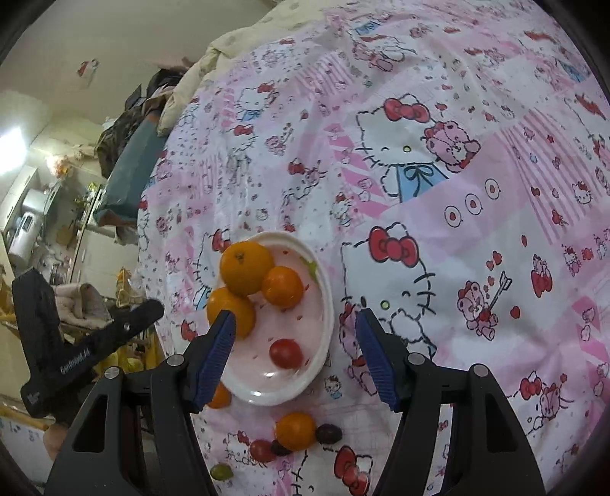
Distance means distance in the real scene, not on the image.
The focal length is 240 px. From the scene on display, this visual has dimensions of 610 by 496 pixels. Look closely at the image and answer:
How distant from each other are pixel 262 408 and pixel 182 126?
65.1 cm

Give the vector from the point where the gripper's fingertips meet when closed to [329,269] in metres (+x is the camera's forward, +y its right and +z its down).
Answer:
(0.098, 0.032, -0.022)

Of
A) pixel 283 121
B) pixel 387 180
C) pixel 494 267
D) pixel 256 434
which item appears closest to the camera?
pixel 494 267

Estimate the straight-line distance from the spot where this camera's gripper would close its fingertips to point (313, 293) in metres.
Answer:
0.106

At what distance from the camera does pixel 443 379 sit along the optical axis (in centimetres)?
6.4

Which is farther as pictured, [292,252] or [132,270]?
[132,270]

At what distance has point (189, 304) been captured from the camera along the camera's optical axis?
13.78 inches

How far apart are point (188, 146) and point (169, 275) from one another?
0.321 metres

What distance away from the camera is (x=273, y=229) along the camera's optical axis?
29.0 centimetres

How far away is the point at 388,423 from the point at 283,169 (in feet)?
1.048

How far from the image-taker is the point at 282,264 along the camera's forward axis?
268mm

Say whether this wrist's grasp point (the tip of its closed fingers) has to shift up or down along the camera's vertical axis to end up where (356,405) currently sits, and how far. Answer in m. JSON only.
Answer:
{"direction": "down", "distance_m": 0.097}

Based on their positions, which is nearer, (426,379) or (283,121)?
(426,379)

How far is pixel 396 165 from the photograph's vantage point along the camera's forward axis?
201 mm

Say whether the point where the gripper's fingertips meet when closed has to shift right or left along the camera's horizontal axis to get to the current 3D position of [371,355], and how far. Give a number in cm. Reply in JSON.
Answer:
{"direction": "right", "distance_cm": 3.1}

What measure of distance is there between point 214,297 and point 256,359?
0.091 metres

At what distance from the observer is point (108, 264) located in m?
1.899

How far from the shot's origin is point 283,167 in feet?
1.024

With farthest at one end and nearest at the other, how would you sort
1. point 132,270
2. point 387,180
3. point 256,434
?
point 132,270 > point 256,434 > point 387,180

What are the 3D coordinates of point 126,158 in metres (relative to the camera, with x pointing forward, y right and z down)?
(0.491, -0.470, -0.267)

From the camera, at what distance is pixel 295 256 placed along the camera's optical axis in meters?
0.253

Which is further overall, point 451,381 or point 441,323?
point 441,323

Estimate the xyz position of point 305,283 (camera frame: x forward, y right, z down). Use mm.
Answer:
(244, 10, 30)

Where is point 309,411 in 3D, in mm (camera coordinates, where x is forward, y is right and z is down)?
(198, 14, 158)

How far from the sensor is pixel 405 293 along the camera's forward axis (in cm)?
16.9

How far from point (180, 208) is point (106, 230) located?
236.4 cm

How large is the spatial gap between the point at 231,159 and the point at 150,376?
38.9cm
